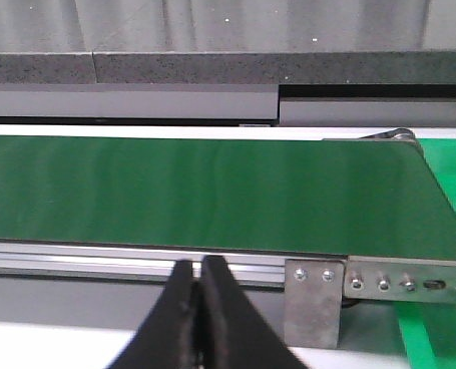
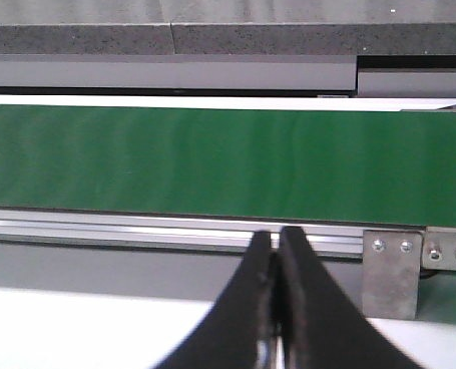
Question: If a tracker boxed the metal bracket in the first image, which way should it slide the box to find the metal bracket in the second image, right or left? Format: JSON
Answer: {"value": "right"}

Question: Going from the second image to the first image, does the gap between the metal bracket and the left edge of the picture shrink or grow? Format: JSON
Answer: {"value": "shrink"}

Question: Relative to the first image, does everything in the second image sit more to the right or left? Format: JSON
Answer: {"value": "right"}

